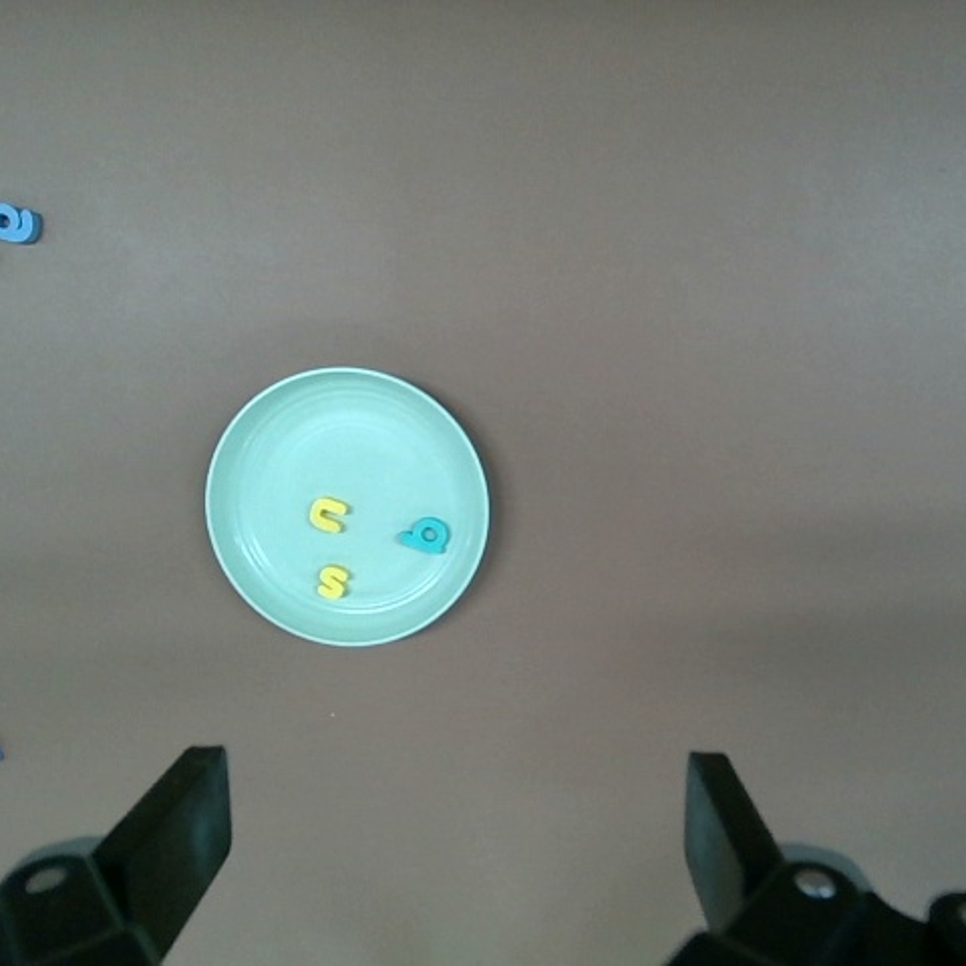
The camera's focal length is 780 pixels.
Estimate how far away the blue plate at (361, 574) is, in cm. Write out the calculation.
True size ≈ 19.8 cm
Edge pixels: (206, 507), (488, 507)
Size in pixels = 488 − 206 = 282 px
Distance = focal length × true size ÷ size in pixels = 780 × 19.8 ÷ 282 = 54.8 cm
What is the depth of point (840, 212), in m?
0.531
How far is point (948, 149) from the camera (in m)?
0.524
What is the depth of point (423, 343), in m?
0.550
